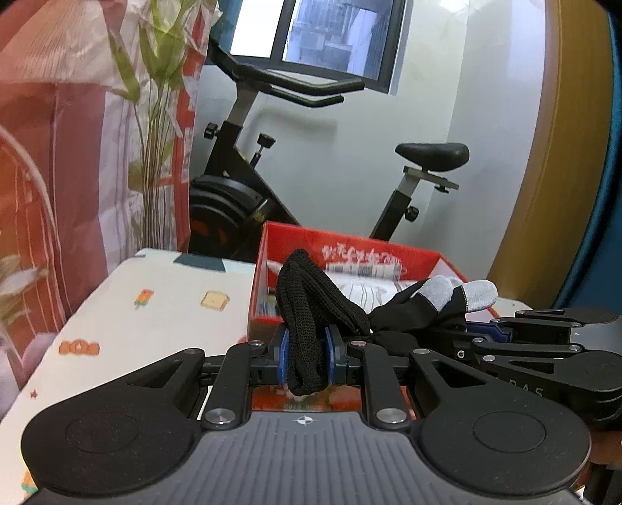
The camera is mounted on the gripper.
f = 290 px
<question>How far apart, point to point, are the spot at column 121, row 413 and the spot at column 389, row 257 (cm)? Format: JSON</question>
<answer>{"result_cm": 45.4}</answer>
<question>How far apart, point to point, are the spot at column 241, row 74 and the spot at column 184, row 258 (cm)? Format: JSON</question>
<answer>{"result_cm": 44.1}</answer>
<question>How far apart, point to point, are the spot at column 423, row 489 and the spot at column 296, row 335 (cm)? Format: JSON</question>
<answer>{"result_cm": 11.3}</answer>
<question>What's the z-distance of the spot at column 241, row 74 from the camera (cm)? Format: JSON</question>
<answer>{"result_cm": 56.3}</answer>
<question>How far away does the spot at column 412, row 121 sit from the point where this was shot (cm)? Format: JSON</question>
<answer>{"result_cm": 104.3}</answer>
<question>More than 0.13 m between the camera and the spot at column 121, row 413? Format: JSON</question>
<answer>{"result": false}</answer>
